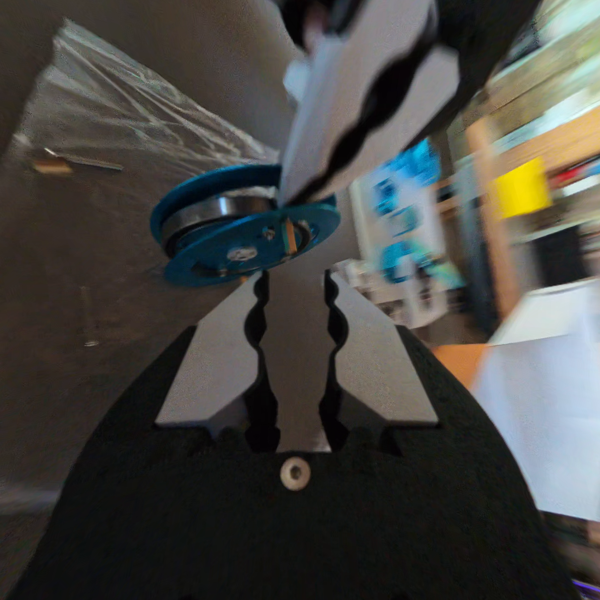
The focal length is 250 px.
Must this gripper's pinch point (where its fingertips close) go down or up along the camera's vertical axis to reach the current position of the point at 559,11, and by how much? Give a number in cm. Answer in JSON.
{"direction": "up", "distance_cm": 323.2}

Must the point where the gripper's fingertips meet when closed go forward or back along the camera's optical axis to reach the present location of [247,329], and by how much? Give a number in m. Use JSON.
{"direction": "back", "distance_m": 0.058}

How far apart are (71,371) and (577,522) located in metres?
4.27

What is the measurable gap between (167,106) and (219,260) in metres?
0.16

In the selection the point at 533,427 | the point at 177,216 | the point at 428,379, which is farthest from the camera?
the point at 533,427

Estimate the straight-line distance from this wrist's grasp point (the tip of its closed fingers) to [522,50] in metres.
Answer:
2.50

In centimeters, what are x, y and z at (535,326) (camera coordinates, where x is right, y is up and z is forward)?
(39.6, -4.4, 42.3)

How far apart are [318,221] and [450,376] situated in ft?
0.36

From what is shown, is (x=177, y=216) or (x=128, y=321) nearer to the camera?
(x=177, y=216)

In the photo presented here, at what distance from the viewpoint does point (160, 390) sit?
0.231 feet

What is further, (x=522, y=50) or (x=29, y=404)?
(x=522, y=50)

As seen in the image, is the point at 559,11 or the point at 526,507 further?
the point at 559,11

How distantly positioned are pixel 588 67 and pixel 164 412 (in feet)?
15.95

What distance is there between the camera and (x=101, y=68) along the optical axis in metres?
0.18

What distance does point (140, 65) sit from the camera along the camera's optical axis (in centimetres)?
20.2

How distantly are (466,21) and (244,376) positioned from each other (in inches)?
6.72

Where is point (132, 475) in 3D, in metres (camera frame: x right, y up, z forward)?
(-0.035, -0.037, 0.053)

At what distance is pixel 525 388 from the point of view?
1.591ft

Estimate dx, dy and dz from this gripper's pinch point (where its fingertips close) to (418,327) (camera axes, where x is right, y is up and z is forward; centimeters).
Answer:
(20.7, -6.2, 28.8)

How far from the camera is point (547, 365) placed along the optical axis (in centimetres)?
56.6

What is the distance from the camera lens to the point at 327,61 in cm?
9.6

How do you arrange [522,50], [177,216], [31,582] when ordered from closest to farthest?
[31,582] → [177,216] → [522,50]

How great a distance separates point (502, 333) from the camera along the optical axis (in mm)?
443

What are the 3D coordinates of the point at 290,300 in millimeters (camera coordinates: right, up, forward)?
(-10, -1, 265)

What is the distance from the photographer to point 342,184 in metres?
0.13

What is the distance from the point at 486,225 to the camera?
1.08 m

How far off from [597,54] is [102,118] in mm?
4839
